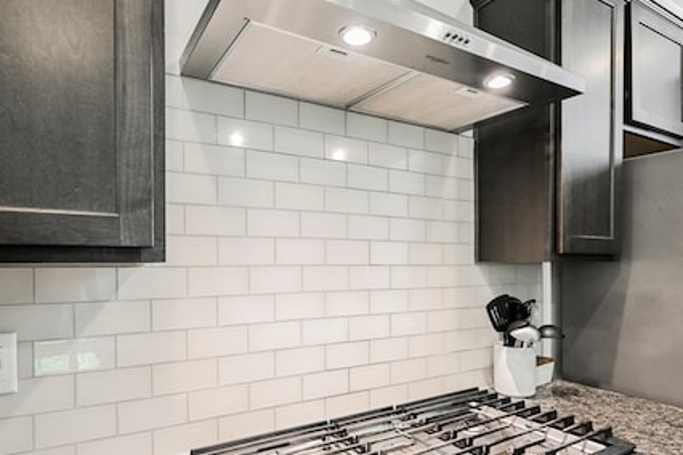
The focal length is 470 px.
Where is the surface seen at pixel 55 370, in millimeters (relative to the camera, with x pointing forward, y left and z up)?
(1089, 668, -338)

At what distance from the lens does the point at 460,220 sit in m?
1.78

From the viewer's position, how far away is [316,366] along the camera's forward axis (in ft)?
4.68

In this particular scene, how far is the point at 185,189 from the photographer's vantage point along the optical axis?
4.14ft

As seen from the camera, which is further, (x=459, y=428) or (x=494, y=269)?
(x=494, y=269)

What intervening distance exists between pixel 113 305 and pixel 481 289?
1.29 metres

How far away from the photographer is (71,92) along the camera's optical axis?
83cm

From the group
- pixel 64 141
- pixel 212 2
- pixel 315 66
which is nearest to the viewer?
pixel 64 141

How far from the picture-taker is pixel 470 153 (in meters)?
1.82

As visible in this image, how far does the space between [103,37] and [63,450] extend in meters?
0.92

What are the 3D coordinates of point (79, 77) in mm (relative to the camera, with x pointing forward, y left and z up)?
(842, 447, 253)

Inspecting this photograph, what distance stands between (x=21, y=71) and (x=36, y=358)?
0.64 meters

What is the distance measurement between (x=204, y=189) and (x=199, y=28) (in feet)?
1.30

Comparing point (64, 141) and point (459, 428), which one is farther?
point (459, 428)

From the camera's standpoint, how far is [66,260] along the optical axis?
2.71 feet

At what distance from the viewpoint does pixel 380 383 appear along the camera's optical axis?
1545 mm

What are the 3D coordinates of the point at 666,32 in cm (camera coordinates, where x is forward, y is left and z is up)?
(192, -130, 77)

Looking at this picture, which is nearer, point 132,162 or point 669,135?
point 132,162

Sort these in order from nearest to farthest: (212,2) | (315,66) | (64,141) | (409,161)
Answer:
(64,141) → (212,2) → (315,66) → (409,161)

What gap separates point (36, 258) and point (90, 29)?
405 millimetres

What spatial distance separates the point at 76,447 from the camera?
1098mm

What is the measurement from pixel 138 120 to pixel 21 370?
0.65 m

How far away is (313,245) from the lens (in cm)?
145
